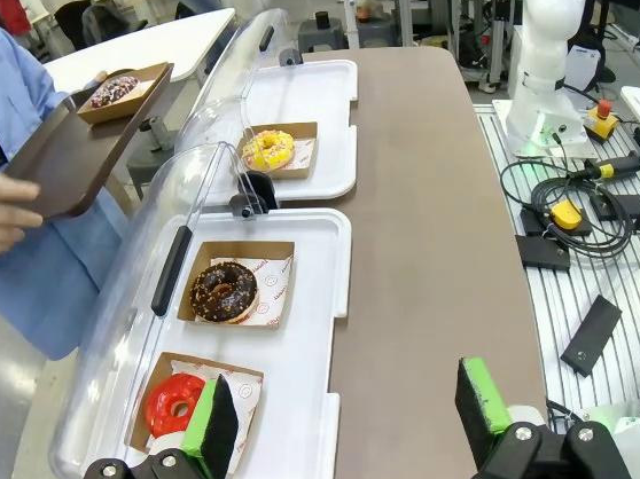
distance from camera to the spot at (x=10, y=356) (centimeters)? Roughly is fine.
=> 154 cm
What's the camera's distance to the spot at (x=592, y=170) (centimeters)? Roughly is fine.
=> 77 cm
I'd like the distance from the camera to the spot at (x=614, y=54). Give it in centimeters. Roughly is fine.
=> 265 cm
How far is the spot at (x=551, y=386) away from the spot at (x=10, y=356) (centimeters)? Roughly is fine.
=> 212 cm
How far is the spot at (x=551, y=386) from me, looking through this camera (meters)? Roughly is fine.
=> 0.55 m
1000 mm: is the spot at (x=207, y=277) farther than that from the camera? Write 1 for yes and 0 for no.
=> 0
